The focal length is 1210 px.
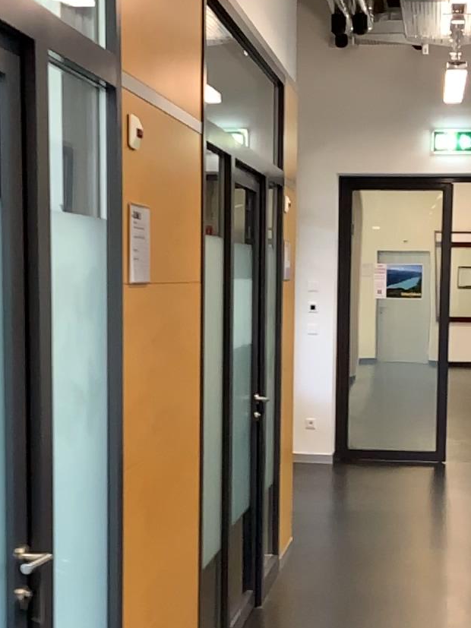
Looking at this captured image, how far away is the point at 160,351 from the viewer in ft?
12.1

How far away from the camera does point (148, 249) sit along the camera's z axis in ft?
11.7

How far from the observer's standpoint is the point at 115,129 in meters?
3.12

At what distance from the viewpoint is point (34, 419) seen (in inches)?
103

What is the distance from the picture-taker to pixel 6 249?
2.47m

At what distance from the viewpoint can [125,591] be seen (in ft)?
11.4

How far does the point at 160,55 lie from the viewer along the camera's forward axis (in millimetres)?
3654
